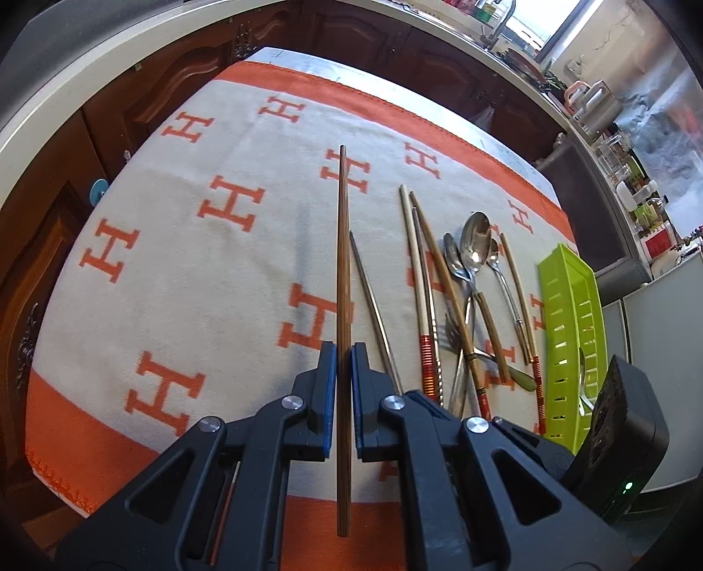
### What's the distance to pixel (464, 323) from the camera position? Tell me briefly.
From the viewpoint of this photo, pixel (464, 323) is 20.5cm away.

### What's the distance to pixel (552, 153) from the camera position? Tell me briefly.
From the viewpoint of this photo, pixel (552, 153) is 78.4cm away.

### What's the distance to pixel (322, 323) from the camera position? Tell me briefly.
From the viewpoint of this photo, pixel (322, 323) is 18.0cm away.

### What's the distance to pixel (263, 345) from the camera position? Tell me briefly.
From the viewpoint of this photo, pixel (263, 345) is 16.2cm away.

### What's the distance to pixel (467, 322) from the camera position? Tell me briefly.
From the viewpoint of this photo, pixel (467, 322) is 21.5cm away.

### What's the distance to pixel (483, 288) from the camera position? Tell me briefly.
From the viewpoint of this photo, pixel (483, 288) is 24.1cm away.

